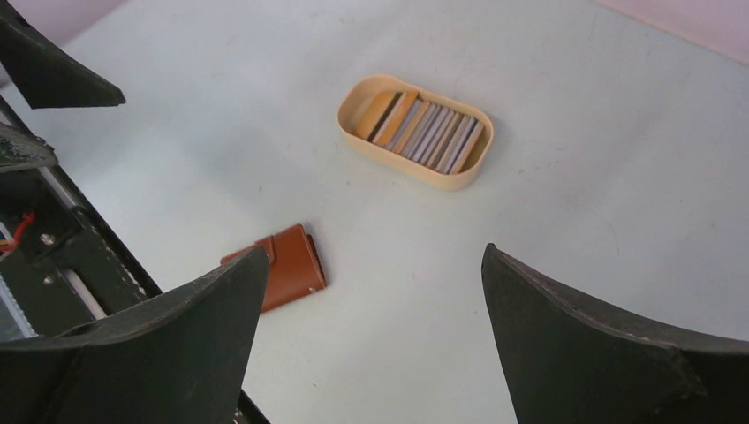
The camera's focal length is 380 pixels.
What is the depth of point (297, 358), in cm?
40.4
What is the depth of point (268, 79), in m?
0.57
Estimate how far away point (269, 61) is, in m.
0.58
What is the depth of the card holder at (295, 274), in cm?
44.1
